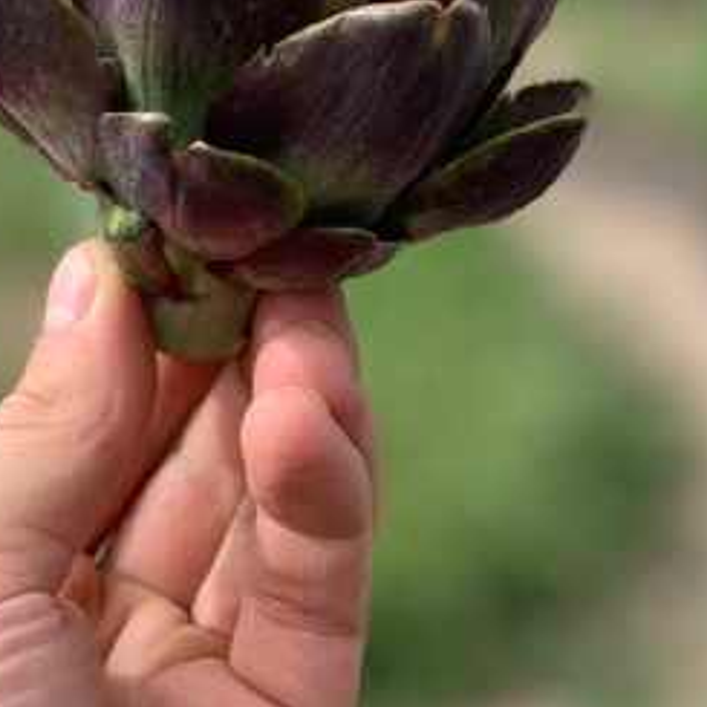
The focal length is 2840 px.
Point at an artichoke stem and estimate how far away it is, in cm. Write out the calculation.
Position in the image: (203, 321)
Endpoints: (151, 330), (252, 313)
Span in pixels = √((252 - 151)² + (330 - 313)²) = 102 px
Real span ≈ 1.6 cm
Distance = focal length × real span / span in pixels = 2840 × 1.6 / 102 = 44.5 cm
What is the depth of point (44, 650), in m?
0.447
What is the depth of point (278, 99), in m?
0.389
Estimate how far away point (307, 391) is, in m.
0.430
